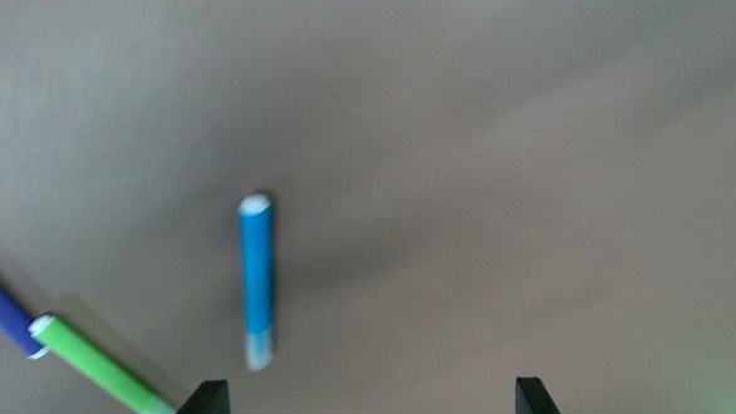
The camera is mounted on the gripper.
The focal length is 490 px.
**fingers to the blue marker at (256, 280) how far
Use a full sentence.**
The blue marker at (256, 280) sits 16.1 cm from the gripper's fingertips.

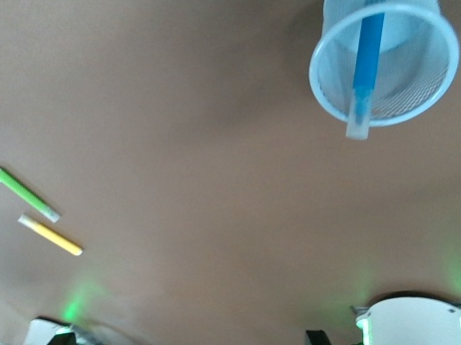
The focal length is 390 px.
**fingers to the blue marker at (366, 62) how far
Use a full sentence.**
The blue marker at (366, 62) sits 22.4 cm from the gripper's fingertips.

